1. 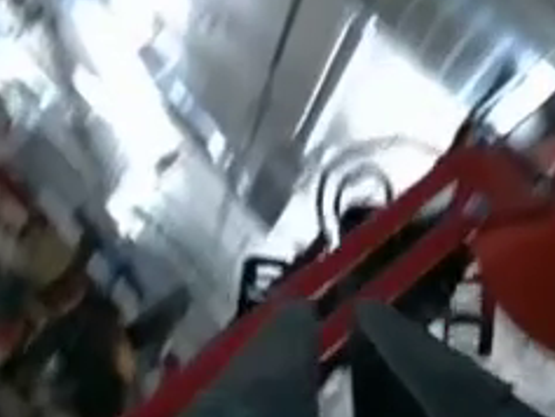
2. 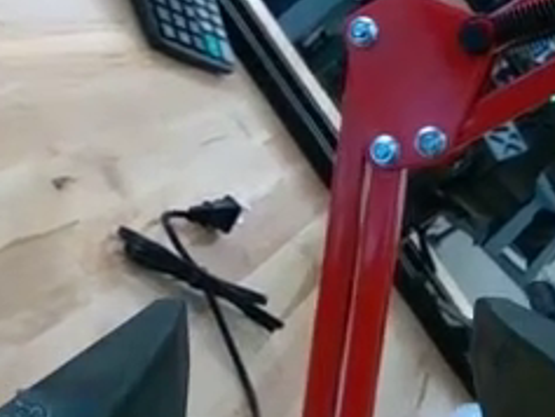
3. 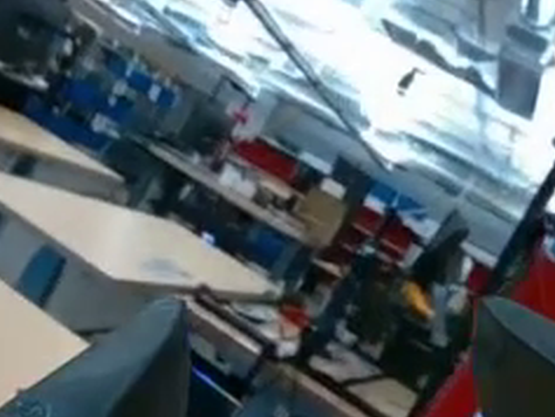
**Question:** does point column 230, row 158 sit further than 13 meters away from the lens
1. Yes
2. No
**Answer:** 2.

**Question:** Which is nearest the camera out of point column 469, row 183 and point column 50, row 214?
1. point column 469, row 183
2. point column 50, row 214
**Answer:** 2.

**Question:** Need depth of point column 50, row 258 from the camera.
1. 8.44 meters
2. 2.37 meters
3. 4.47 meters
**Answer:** 2.

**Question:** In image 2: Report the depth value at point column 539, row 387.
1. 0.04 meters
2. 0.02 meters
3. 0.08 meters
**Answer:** 3.

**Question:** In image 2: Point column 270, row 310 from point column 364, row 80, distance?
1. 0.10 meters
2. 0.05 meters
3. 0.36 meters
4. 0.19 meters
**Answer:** 3.

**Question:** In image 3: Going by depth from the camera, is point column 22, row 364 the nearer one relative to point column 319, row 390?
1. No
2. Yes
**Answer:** 2.

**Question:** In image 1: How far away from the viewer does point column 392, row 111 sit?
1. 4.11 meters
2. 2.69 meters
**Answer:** 1.

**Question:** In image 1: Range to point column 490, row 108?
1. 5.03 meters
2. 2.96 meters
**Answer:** 2.

